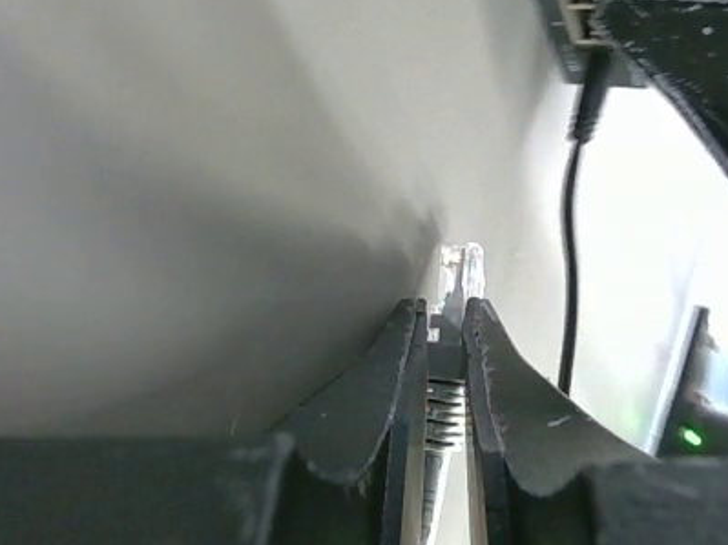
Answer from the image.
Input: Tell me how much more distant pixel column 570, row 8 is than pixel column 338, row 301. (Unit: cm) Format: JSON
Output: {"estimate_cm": 4.5}
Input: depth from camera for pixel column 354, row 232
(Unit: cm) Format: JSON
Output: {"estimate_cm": 13.4}
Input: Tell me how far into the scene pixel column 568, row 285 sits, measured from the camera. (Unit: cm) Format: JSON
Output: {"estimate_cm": 22.2}
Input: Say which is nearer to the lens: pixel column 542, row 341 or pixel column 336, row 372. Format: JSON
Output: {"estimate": "pixel column 336, row 372"}
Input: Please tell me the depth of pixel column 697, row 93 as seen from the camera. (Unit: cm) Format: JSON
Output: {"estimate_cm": 15.3}
